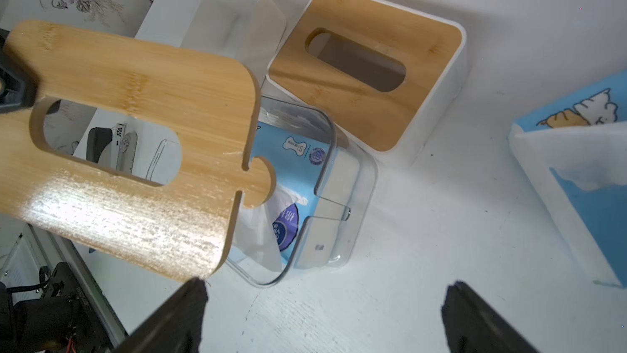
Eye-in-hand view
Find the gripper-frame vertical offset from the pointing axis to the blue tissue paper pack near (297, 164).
1.6 in down
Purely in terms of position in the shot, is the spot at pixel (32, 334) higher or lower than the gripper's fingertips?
Lower
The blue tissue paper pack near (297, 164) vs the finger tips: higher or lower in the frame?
Higher
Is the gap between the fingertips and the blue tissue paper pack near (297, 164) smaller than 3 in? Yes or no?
No
